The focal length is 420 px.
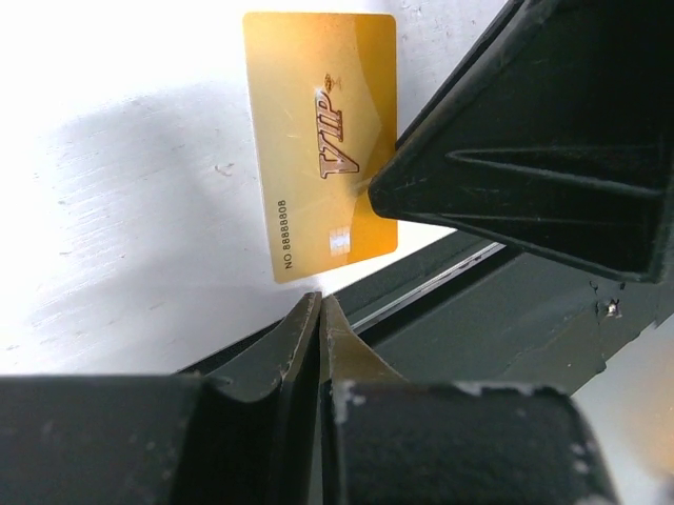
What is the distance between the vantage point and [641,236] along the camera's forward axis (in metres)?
0.09

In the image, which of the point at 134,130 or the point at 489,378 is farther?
the point at 489,378

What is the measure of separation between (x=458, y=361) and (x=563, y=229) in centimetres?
12.2

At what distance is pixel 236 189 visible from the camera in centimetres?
12.9

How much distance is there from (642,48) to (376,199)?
0.08 metres

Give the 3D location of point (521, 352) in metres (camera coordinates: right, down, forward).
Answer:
(0.107, 0.055, 0.235)

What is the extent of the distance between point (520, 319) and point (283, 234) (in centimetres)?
15.1

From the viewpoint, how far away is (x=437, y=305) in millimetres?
192

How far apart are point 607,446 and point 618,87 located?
37.4 cm

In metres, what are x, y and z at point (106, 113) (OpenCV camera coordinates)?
(-0.059, -0.037, 0.106)

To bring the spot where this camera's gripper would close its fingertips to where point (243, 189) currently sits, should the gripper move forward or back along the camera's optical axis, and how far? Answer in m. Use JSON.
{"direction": "back", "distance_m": 0.019}

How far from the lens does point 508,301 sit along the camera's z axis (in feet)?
0.71

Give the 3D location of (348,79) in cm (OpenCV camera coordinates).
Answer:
(0.4, -5.9, 13.6)

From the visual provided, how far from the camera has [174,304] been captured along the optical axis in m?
0.13

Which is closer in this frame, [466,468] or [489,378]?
[466,468]

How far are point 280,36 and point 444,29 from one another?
0.06 meters

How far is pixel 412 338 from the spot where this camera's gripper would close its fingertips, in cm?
5.9

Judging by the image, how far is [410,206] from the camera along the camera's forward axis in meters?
0.13

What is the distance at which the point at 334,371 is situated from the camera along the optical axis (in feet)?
0.27

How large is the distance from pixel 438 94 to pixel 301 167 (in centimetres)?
5.0

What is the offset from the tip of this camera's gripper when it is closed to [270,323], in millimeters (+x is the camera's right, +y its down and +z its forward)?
(-18, 7, 1)

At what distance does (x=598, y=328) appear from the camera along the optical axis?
27.2 centimetres

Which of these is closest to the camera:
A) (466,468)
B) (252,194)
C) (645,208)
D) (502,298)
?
(466,468)

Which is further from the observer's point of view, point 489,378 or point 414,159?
point 489,378

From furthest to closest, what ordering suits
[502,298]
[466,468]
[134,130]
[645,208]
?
[502,298]
[134,130]
[645,208]
[466,468]

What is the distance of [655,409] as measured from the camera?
377 mm

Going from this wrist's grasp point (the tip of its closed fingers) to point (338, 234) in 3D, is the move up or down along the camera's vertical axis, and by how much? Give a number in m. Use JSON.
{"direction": "up", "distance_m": 0.026}
